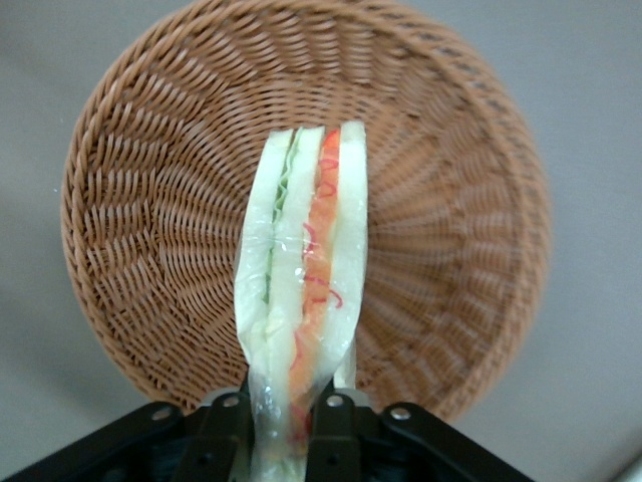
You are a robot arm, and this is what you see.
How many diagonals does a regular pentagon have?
A regular pentagon has five diagonals.
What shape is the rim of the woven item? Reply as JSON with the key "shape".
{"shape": "round"}
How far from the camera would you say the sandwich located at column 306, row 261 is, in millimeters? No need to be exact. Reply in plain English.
141 mm or so.
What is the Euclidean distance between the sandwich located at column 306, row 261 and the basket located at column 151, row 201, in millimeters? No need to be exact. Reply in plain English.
Looks like 186 mm.
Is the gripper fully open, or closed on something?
Closed on something.
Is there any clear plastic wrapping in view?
Yes, there is.
